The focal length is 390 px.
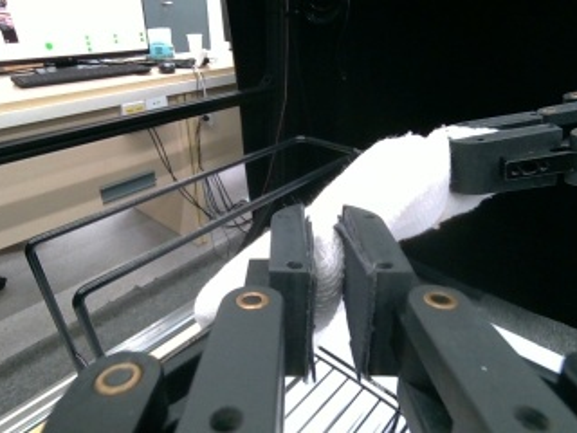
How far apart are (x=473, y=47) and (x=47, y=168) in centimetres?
129.3

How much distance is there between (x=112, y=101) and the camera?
1.227 meters

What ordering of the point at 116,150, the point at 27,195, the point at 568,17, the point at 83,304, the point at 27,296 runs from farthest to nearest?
the point at 27,296
the point at 116,150
the point at 27,195
the point at 568,17
the point at 83,304

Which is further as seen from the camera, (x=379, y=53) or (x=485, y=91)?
(x=379, y=53)

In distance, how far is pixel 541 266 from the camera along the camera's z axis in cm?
116.0

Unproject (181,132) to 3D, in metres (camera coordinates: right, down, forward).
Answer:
(-0.416, -0.324, 1.509)

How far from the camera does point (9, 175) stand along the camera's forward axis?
1129 millimetres

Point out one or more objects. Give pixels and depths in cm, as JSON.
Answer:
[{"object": "cloth", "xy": [392, 181], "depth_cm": 13.6}]

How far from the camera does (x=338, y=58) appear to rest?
1.355 m

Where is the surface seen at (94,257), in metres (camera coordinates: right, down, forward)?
(-0.840, 0.176, 1.678)

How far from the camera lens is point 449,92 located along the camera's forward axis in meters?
1.152

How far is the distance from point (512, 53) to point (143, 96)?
3.610 ft

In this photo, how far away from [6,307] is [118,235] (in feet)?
1.783

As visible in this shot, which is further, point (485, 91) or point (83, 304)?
point (485, 91)

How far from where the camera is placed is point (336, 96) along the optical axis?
4.662 ft

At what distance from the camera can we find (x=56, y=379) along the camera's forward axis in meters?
1.148

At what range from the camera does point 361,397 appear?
0.399 m

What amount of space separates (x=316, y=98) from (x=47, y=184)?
93.9 centimetres
